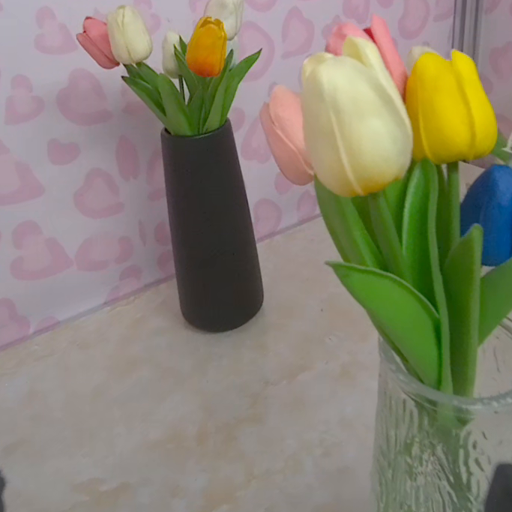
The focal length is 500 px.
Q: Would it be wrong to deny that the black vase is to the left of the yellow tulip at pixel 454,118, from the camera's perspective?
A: yes
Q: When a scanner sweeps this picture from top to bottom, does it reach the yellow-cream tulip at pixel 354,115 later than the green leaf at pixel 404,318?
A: no
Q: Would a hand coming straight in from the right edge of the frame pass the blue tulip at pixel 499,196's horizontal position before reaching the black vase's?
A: yes
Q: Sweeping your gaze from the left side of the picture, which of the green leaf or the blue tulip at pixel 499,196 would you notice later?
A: the blue tulip
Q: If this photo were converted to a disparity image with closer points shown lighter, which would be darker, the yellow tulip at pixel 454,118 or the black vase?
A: the black vase
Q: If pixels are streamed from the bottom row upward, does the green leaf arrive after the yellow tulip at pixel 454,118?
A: no
